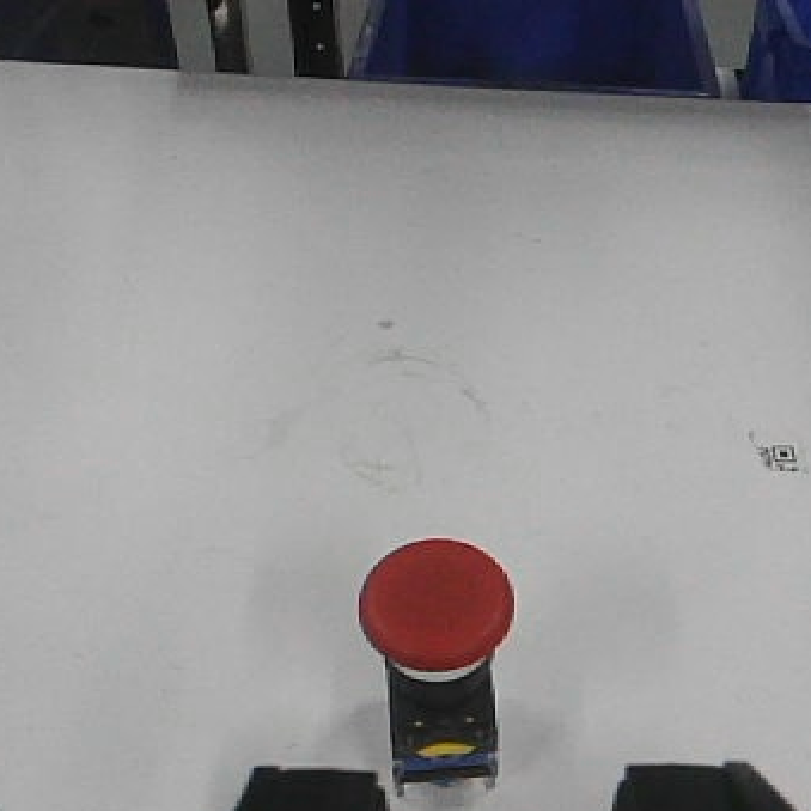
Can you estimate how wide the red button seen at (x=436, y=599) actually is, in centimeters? 4 cm.
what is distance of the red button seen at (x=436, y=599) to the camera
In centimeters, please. 29 cm.
